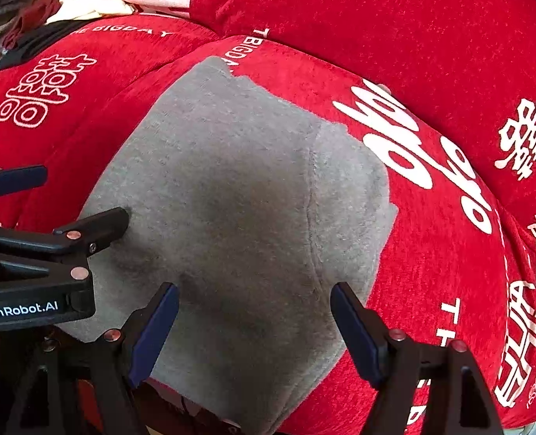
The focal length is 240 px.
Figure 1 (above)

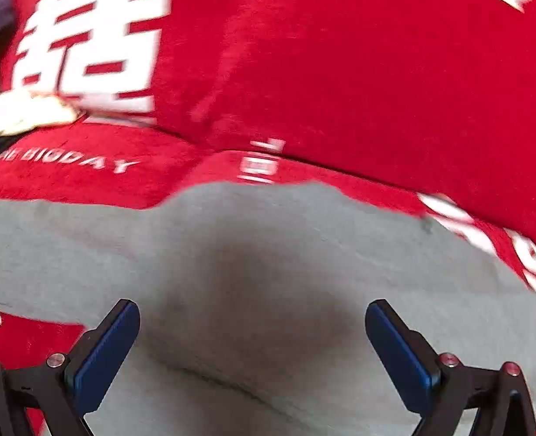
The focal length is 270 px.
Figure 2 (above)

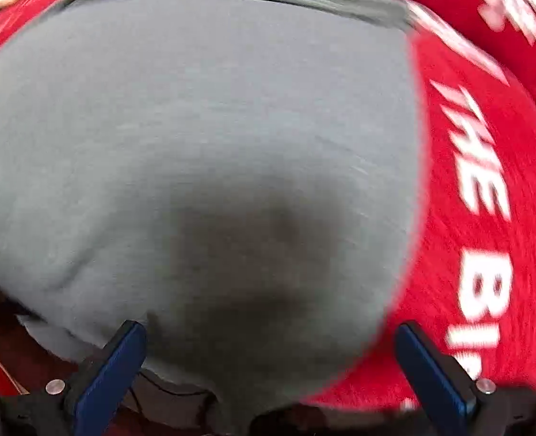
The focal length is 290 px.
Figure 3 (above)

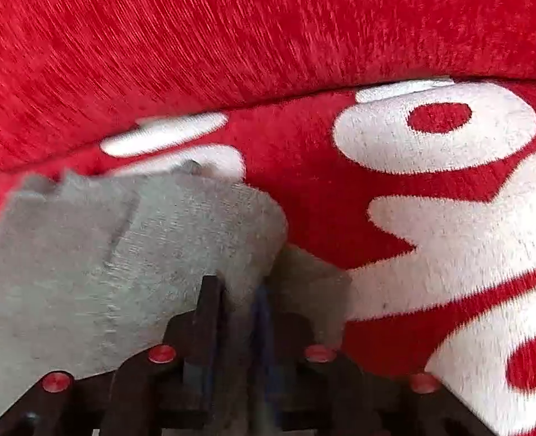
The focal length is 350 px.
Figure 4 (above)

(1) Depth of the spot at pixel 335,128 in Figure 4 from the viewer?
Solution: I'd estimate 18.6 centimeters.
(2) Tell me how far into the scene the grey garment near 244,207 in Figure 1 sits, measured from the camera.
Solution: Approximately 14.7 centimeters.
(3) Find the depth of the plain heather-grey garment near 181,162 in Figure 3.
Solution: Somewhere near 12.0 centimeters.
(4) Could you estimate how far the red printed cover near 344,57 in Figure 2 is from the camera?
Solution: 22.8 centimeters or so.
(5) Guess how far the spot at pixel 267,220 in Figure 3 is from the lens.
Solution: Maybe 11.5 centimeters.
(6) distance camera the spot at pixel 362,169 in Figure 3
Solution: Roughly 12.4 centimeters.
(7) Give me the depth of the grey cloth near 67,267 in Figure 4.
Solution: That's 15.7 centimeters.
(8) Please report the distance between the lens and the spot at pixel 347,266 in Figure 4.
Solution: 14.7 centimeters, roughly.
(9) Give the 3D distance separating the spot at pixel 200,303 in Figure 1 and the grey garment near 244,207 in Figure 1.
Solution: About 6.3 centimeters.
